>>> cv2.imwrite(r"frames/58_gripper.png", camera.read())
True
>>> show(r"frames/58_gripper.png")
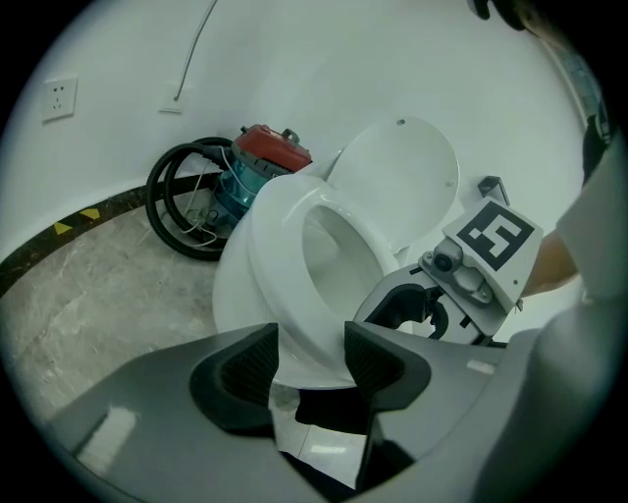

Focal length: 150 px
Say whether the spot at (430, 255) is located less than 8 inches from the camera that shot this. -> Yes.
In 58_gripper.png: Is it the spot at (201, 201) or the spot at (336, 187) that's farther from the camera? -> The spot at (201, 201).
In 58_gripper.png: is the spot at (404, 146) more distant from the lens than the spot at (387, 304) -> Yes.
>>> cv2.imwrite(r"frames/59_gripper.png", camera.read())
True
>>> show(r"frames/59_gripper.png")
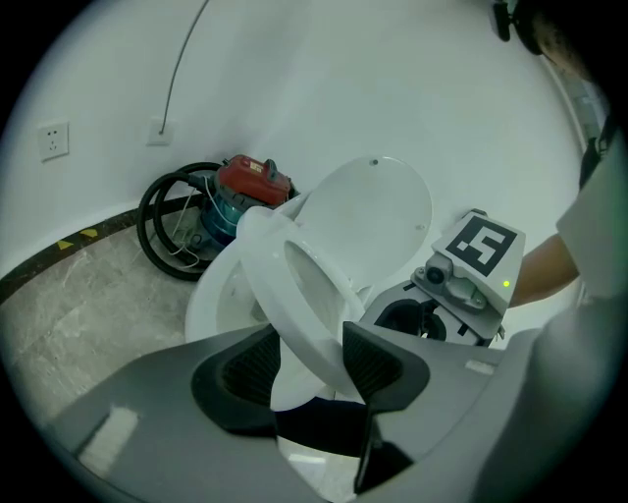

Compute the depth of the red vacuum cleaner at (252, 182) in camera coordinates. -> 18.9 inches.
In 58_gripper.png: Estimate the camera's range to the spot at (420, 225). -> 15.9 inches.
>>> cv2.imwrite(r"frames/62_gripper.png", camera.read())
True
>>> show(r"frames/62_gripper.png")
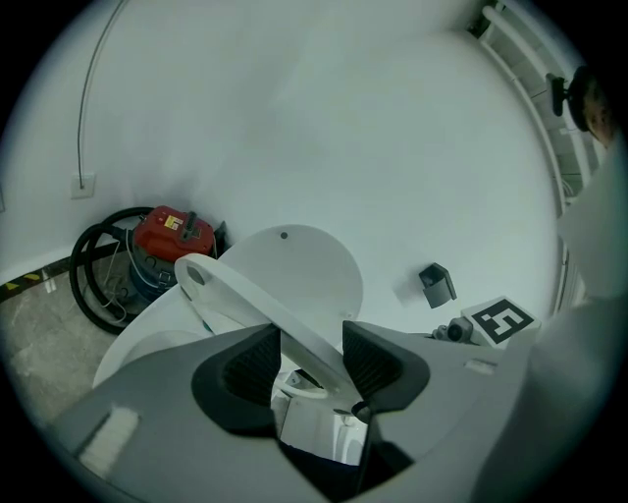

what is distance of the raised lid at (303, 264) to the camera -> 13.3 inches.
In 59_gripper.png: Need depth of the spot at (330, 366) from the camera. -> 3.4 inches.
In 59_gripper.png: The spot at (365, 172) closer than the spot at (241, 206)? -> Yes.
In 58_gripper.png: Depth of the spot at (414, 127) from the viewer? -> 12.6 inches.
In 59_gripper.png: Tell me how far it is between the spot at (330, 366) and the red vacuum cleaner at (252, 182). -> 22.1 inches.
